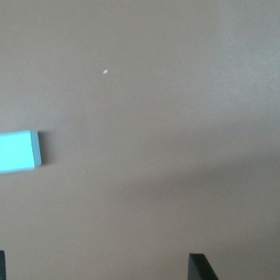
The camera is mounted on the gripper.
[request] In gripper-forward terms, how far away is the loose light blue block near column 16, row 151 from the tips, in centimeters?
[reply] 33.1 cm.
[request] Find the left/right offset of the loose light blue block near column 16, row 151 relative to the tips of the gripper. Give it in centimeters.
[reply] Left by 15.0 cm.
